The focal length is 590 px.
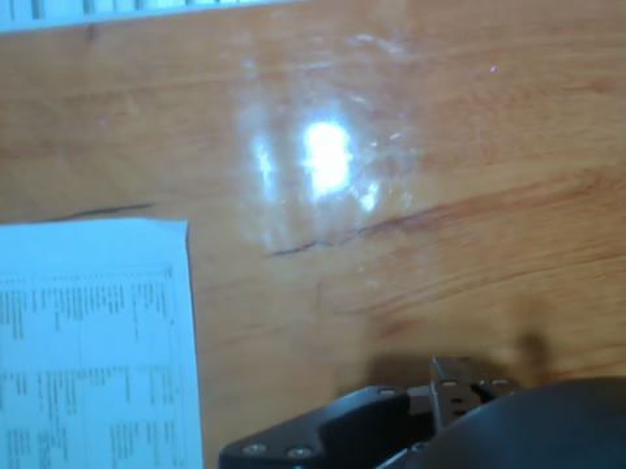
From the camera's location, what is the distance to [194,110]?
20.67 inches

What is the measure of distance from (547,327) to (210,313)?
0.29 meters

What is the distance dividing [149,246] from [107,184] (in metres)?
0.07

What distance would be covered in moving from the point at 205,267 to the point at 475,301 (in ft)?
0.78

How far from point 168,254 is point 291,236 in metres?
0.11

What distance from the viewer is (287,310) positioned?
0.52m

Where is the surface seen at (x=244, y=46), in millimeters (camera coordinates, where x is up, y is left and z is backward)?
(165, 60, -523)

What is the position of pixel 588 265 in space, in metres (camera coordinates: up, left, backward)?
(-0.027, -0.242, -0.504)

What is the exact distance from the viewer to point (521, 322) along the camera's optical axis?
19.96 inches

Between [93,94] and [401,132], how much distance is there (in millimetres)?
270

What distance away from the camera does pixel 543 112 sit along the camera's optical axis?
0.51 meters

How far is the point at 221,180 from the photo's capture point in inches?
20.60

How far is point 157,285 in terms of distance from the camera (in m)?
0.53

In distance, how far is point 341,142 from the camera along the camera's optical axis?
20.37 inches

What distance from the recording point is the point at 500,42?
20.09 inches

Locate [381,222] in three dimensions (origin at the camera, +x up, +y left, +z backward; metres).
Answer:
(0.011, -0.060, -0.515)

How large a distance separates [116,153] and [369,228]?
230mm

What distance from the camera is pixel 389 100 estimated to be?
51.5 centimetres
